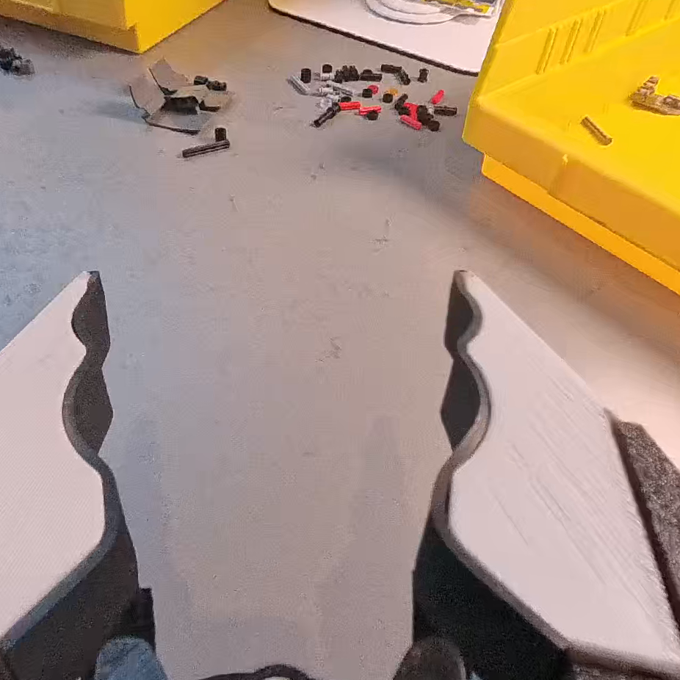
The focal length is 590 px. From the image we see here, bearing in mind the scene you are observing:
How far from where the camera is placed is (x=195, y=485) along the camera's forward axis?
0.220 metres

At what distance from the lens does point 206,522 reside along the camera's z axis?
0.212 meters

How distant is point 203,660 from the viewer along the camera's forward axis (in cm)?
18.3

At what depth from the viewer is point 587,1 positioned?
0.347 metres

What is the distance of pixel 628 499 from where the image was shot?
8.1cm

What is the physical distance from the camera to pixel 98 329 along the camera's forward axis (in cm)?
12.1

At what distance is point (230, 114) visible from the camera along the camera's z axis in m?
0.398

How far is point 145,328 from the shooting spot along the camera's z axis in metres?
0.268

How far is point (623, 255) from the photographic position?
0.326m
